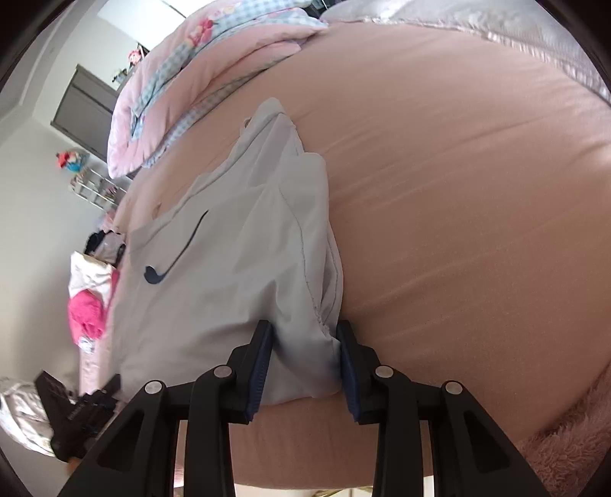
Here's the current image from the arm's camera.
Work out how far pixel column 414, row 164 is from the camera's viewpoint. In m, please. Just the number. 0.132
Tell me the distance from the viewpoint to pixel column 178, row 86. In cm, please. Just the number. 48.5
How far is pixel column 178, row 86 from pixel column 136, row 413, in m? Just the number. 0.812
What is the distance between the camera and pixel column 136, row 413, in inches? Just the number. 1.9
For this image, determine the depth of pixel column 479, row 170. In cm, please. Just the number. 10.4
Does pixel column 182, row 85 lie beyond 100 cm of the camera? No.
